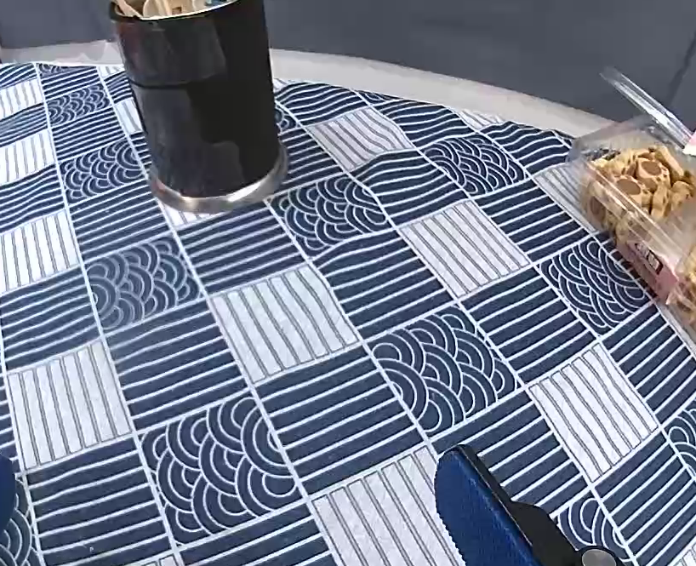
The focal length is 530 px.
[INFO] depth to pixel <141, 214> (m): 0.387
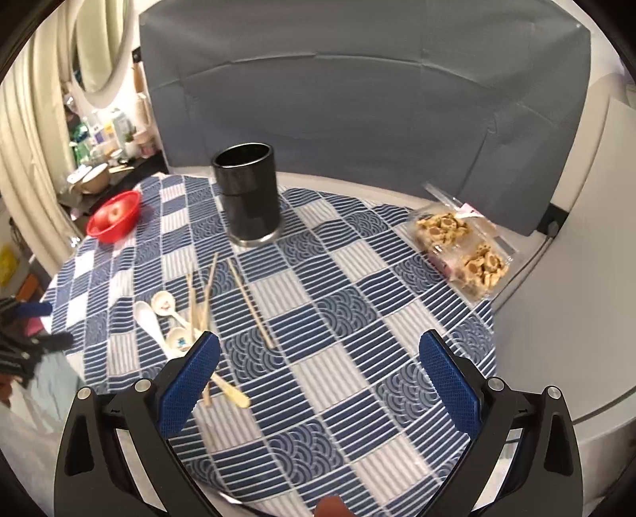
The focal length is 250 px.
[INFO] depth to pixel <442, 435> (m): 0.222
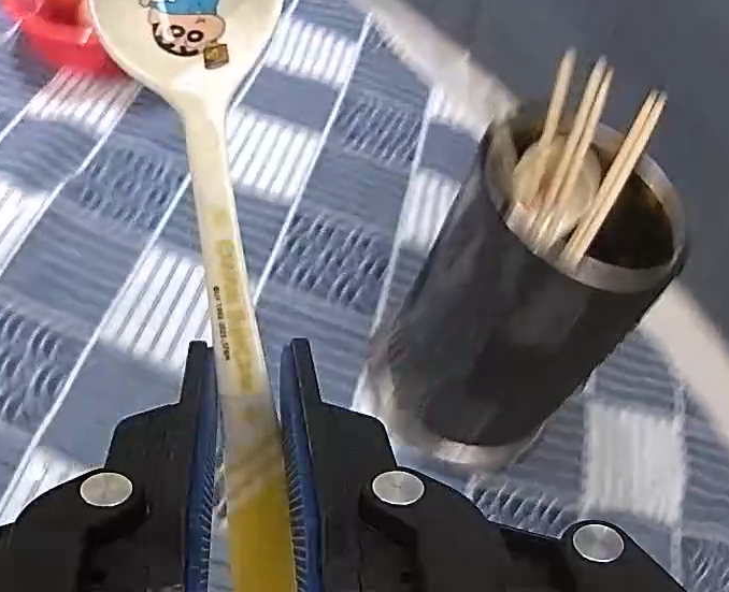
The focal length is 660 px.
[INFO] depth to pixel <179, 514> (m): 0.080
